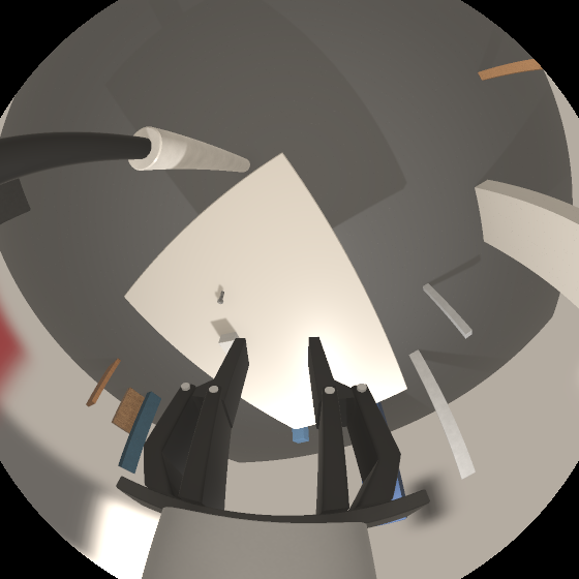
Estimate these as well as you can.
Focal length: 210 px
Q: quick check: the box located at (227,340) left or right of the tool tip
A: Left
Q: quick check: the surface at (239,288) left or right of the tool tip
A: Left
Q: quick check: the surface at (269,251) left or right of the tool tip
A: Left
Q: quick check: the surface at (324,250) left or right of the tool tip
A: Right
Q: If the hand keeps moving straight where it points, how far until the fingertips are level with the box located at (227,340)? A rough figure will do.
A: 30 cm
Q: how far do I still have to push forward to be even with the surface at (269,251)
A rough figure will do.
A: 28 cm
